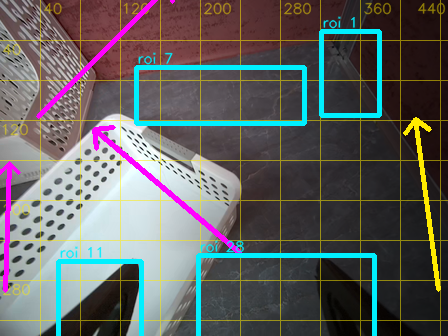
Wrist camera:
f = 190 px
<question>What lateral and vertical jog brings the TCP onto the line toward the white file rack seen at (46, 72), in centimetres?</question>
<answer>Left by 30.1cm; up by 7.6cm.</answer>
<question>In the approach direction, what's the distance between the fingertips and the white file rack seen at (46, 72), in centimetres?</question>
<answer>Roughly 27.9cm.</answer>
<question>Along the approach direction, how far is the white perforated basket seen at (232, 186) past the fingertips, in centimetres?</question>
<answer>Roughly 9.1cm.</answer>
